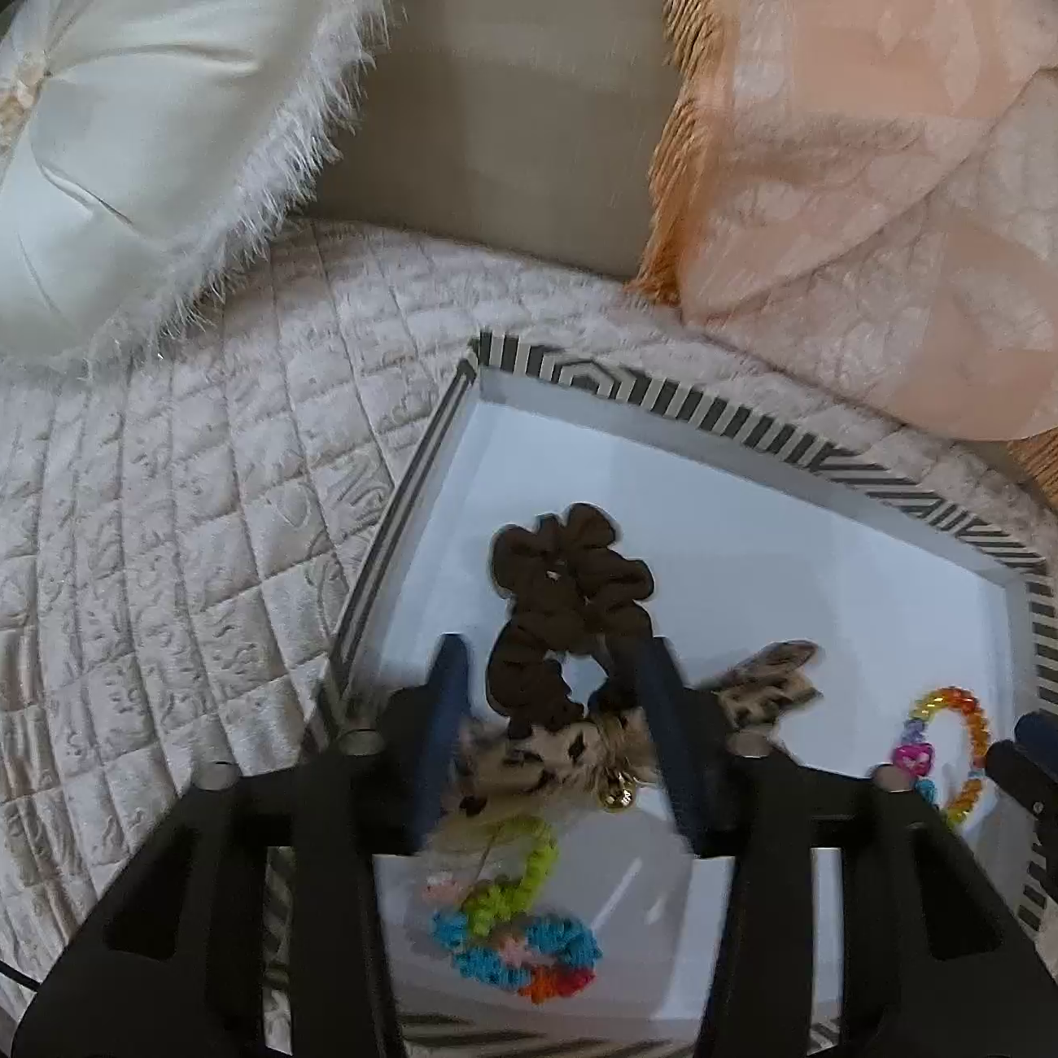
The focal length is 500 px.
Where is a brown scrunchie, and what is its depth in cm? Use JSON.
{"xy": [573, 592], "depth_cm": 15.0}
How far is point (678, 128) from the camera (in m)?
0.154
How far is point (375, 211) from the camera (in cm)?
28.5
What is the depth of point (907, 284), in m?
0.201
